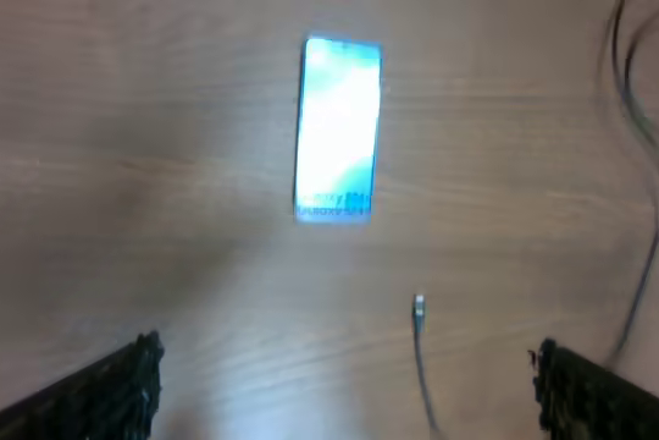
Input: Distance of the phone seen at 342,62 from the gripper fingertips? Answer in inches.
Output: Approximately 12.8in
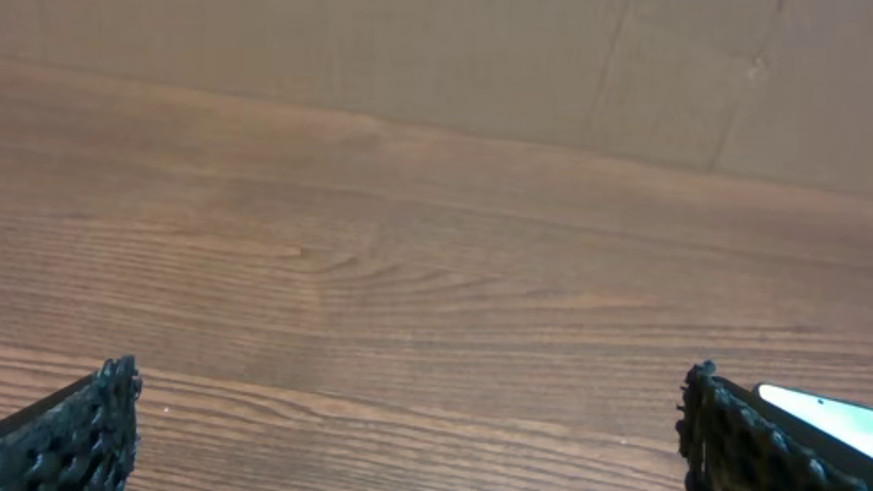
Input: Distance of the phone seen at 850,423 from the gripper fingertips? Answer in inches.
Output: Approximately 13.6in
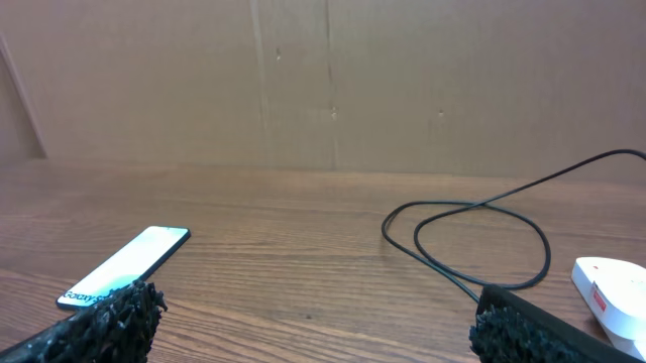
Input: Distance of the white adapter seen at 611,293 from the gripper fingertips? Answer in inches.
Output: Approximately 11.5in
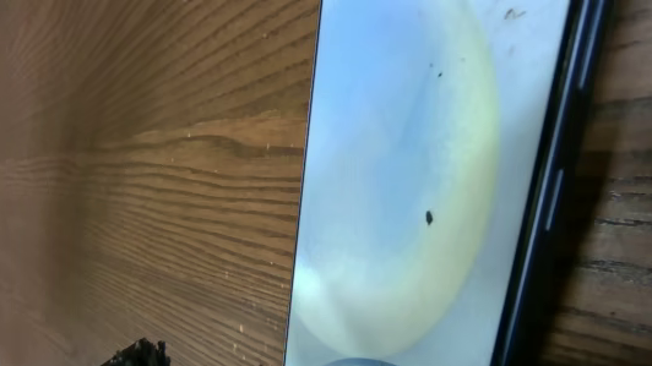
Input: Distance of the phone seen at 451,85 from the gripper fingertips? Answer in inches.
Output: Approximately 2.8in
